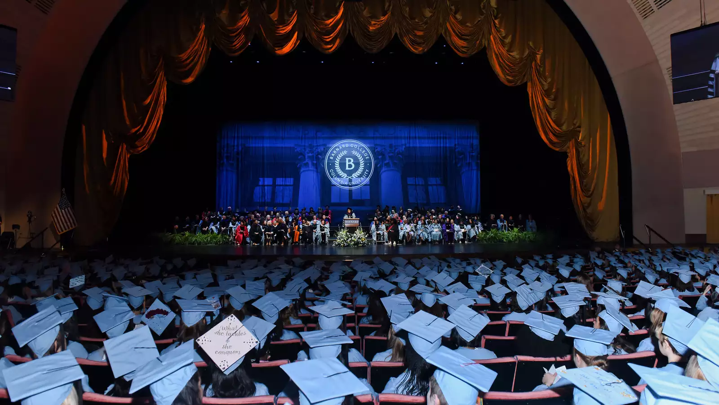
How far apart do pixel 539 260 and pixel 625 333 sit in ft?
14.9

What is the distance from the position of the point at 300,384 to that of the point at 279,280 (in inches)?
132

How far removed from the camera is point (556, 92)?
12.0 meters

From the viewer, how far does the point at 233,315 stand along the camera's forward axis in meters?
2.41

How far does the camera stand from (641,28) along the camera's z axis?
438 inches

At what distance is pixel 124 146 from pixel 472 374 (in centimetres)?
1190

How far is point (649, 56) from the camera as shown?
36.9 ft

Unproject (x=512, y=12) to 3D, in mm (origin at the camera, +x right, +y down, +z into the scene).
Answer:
(4373, -5442, 11867)

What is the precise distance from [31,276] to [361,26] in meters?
9.48

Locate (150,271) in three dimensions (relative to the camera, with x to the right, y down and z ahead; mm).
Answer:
(-3150, 1039, 6234)

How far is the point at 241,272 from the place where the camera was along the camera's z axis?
597cm

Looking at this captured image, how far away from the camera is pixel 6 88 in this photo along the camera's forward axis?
25.5 ft

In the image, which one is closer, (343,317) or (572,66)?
(343,317)

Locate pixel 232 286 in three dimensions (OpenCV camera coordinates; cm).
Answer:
(-133, 88, 433)

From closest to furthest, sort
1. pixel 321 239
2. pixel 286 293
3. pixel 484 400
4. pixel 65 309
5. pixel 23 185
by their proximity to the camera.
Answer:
pixel 484 400 → pixel 65 309 → pixel 286 293 → pixel 23 185 → pixel 321 239

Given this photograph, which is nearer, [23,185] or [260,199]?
[23,185]

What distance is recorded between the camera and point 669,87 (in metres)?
11.0

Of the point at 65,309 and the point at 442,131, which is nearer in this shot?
the point at 65,309

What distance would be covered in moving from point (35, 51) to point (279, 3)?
20.7 ft

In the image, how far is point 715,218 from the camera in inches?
492

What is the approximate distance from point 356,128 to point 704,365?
1641 centimetres

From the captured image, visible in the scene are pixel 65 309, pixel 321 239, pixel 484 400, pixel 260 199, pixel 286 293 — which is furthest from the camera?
pixel 260 199

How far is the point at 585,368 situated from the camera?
2004 millimetres
